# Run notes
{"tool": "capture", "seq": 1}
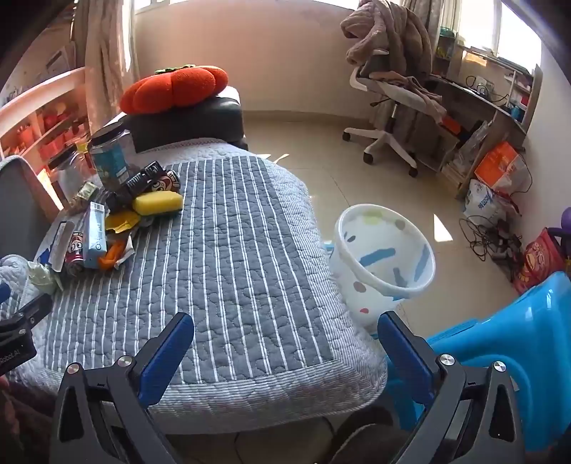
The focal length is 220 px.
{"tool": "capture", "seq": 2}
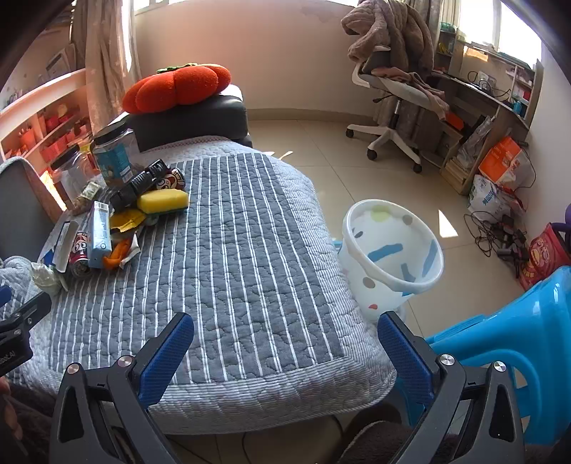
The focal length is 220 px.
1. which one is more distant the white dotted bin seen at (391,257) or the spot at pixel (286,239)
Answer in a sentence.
The farther one is the white dotted bin seen at (391,257).
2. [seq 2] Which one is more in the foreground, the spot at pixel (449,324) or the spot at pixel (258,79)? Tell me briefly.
Going with the spot at pixel (449,324).
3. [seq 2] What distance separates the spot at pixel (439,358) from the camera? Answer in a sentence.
The depth is 6.4 cm.
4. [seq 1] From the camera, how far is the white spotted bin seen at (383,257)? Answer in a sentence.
It's roughly 44.5 cm from the lens.
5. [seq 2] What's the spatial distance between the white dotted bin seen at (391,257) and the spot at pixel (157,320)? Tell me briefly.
roughly 45.3 cm
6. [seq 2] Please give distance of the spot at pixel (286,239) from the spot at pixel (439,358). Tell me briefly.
About 30.2 cm apart.
